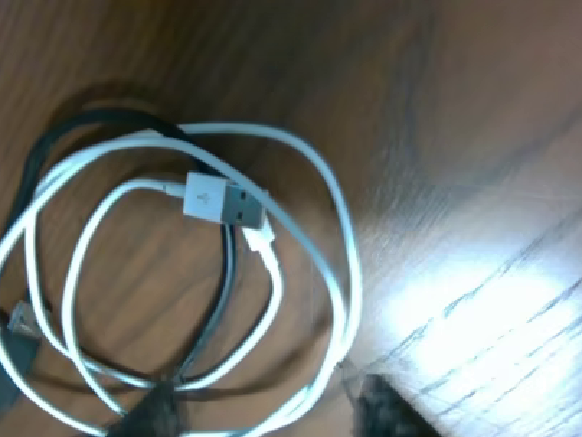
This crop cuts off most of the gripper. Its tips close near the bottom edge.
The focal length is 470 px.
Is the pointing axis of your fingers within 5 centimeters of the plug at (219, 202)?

yes

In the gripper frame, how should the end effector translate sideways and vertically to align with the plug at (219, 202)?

1.3 centimeters left / 2.8 centimeters up

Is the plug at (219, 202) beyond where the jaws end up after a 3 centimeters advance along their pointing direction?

yes

